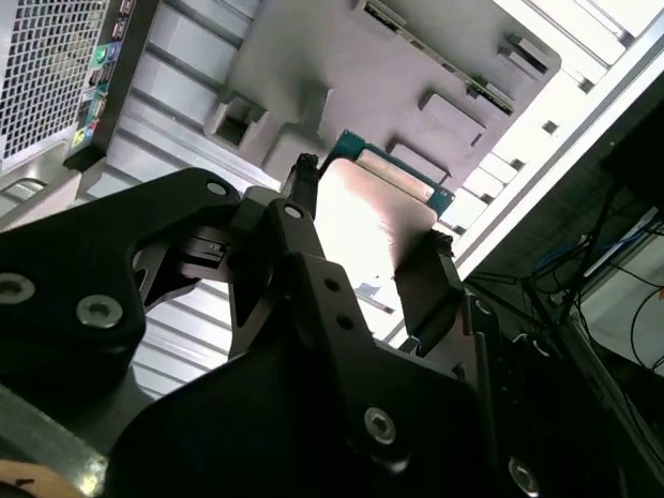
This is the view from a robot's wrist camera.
- What's the spatial distance between the surface at <256, 96> and the surface at <298, 205>?
A: 42 cm
B: 66 cm
C: 26 cm
- C
- distance from camera to the surface at <616, 179>?
A: 77 cm
B: 48 cm
C: 198 cm
D: 123 cm
- D
- Is the surface at <256, 96> or the surface at <135, 413> the nearer one?
A: the surface at <135, 413>
B: the surface at <256, 96>
- A
- So how far away from us is the surface at <595, 168> in this picture?
A: 229 cm
B: 123 cm
- B
- What's the spatial distance between the surface at <616, 179> and the surface at <389, 147>?
A: 118 cm
B: 214 cm
C: 390 cm
- A
- Tell which is farther away: the surface at <389, 147> or the surface at <47, 207>.
A: the surface at <389, 147>
B: the surface at <47, 207>
- A
- Let me know the depth of the surface at <298, 205>.
A: 11 cm
B: 69 cm
C: 38 cm
D: 21 cm
- A
